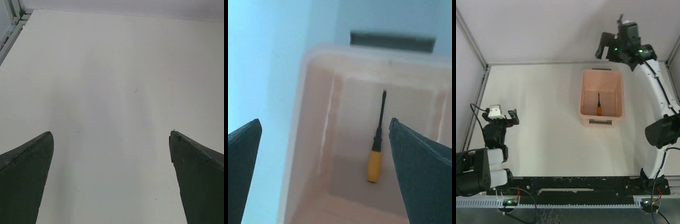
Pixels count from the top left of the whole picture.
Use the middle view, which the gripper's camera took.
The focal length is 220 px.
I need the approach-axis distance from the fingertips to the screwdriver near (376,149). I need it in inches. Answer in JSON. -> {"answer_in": 3.9}
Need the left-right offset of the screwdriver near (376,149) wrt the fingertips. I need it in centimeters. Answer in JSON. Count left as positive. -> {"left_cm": -8.8}
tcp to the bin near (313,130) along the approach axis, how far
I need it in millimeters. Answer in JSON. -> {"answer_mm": 101}
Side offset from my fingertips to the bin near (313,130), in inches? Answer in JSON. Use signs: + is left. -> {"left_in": 0.8}
